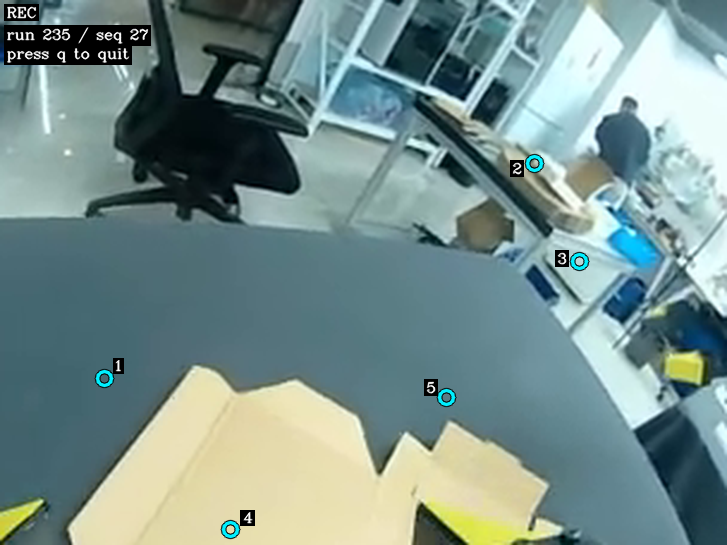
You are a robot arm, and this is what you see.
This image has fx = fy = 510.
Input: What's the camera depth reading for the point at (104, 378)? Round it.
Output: 1 ft.
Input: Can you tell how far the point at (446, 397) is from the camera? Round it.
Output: 2 ft.
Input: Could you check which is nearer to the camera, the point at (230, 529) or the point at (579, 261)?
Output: The point at (230, 529).
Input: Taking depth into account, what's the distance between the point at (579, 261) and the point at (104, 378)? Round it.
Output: 13 ft.
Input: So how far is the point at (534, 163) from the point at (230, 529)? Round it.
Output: 5 ft.
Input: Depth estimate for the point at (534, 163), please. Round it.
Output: 6 ft.
